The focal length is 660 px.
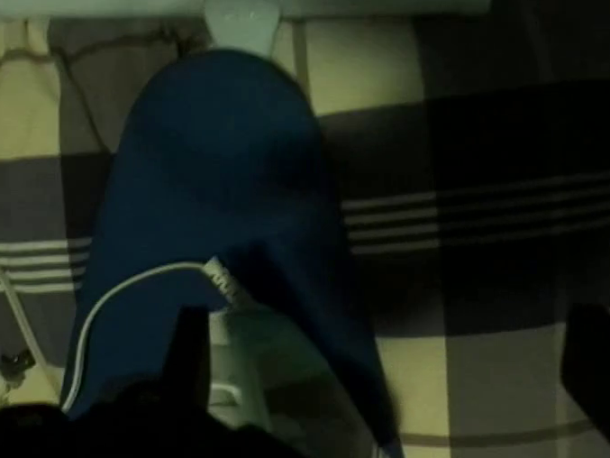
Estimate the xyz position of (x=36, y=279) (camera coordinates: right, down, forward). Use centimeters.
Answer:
(-19.3, 3.6, 46.3)

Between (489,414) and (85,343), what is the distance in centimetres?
28.4

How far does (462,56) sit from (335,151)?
0.10 meters

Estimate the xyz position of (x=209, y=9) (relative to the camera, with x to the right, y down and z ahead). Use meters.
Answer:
(-0.065, -0.148, 0.446)

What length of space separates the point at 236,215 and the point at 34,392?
21.1 centimetres

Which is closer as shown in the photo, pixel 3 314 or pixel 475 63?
pixel 475 63

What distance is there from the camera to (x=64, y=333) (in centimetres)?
46.9

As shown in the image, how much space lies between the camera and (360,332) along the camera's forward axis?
1.469 ft

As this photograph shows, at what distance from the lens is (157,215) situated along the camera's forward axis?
17.33 inches

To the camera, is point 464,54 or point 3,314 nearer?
point 464,54

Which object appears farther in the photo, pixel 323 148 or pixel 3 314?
pixel 3 314

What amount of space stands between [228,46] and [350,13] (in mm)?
84

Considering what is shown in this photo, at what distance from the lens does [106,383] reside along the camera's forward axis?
0.46 metres

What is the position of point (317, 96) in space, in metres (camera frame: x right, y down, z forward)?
(0.008, -0.087, 0.439)

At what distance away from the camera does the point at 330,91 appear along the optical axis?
43.8cm

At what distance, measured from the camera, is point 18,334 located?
475 mm

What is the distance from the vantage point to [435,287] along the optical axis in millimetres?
439

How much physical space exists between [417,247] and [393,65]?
120 mm

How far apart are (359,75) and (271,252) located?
130mm

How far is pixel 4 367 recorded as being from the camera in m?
0.47

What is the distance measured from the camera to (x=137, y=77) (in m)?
0.45
